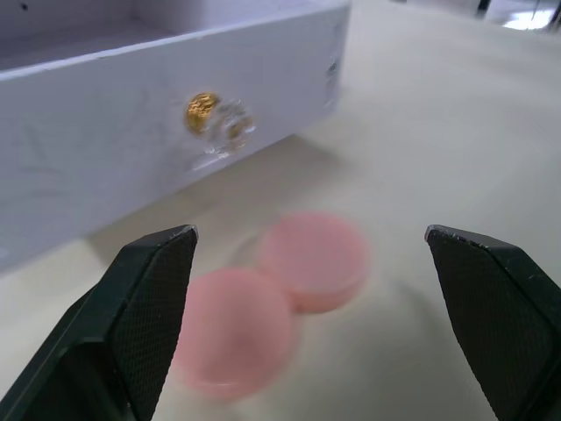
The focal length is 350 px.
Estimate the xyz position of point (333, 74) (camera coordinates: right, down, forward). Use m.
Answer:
(0.026, -0.061, 0.159)

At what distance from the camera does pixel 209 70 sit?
0.113 m

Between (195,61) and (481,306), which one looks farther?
(195,61)

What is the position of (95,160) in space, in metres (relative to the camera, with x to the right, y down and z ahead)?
(-0.052, -0.013, 0.100)

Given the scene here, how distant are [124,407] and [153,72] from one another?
0.280 ft

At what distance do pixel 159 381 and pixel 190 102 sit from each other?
3.24 inches

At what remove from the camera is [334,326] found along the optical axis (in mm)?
154

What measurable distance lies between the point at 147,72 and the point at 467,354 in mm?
112

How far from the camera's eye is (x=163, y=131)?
0.366ft

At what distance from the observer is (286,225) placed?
0.615 ft

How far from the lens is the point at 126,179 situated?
11.0cm

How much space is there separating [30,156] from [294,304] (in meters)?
0.117

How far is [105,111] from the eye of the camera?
3.79 inches

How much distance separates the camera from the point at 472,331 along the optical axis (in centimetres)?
7.7

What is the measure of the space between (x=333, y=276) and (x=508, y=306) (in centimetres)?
10.1

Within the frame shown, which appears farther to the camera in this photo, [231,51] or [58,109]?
[231,51]

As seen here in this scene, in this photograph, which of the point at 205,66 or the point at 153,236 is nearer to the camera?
the point at 153,236

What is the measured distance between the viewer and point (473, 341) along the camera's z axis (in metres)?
0.077

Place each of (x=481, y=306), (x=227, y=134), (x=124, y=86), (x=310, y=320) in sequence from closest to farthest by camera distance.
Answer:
1. (x=481, y=306)
2. (x=124, y=86)
3. (x=227, y=134)
4. (x=310, y=320)

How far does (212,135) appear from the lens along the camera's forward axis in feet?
0.396

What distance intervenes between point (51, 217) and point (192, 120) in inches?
2.02

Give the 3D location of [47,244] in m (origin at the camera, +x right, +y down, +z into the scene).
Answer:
(-0.067, 0.011, 0.101)

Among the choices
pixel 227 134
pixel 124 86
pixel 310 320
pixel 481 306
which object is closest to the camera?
pixel 481 306
